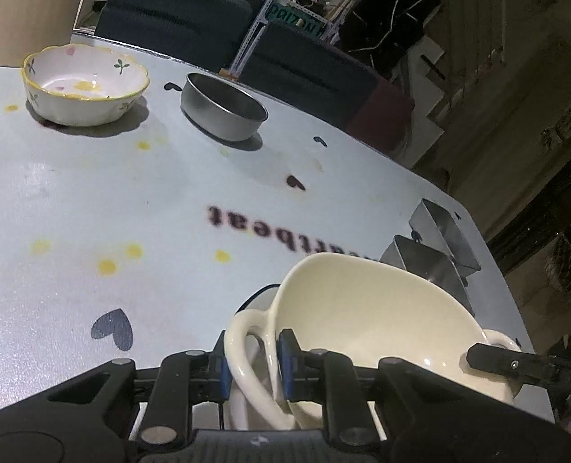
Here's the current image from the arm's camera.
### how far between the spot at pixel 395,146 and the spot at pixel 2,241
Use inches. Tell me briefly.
~99.5 inches

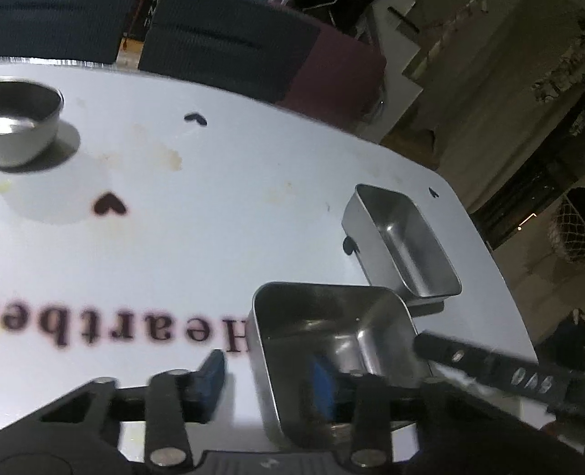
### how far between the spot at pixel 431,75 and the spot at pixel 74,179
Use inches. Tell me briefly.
~98.9 inches

